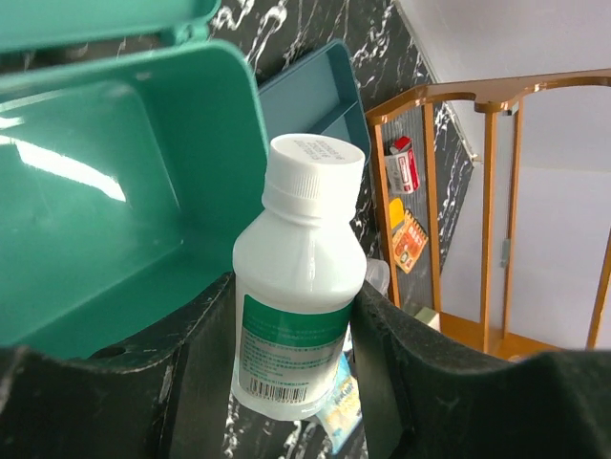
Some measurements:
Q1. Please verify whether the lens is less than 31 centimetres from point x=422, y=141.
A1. No

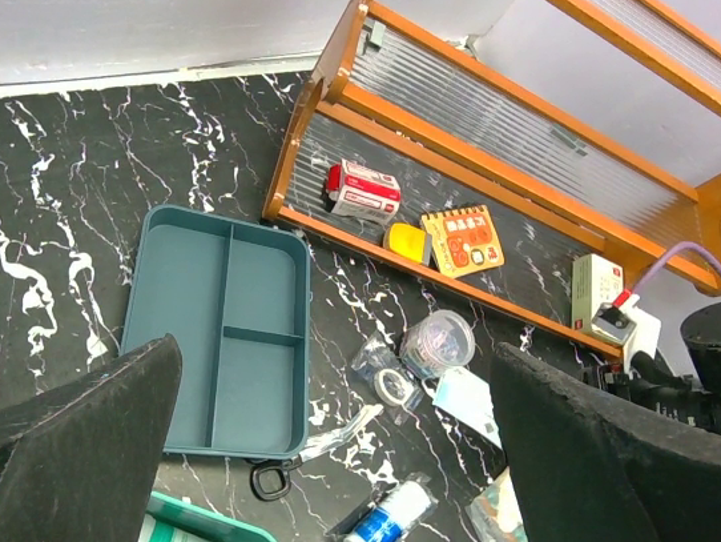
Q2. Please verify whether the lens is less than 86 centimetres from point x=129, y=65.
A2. Yes

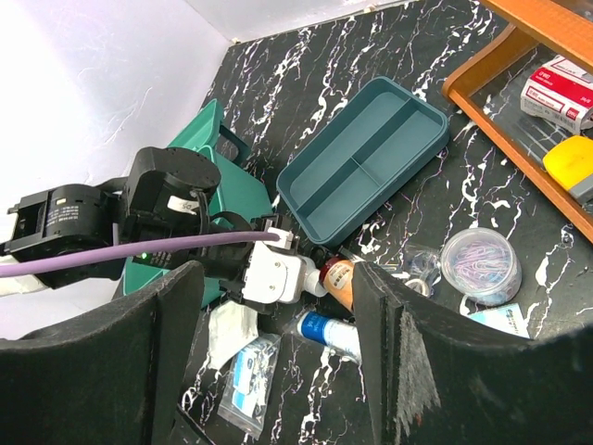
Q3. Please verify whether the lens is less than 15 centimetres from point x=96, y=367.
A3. Yes

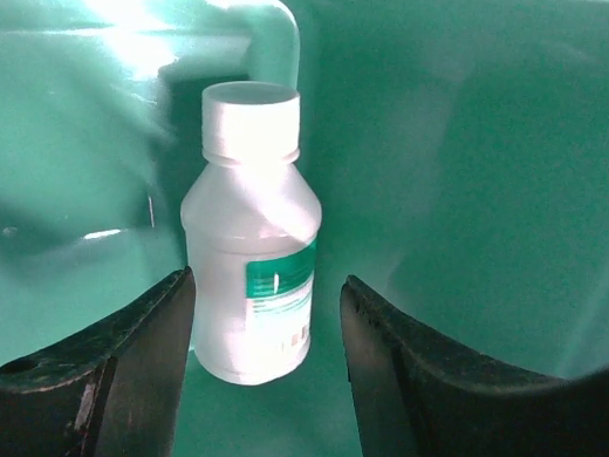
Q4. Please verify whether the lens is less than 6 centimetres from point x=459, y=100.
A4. No

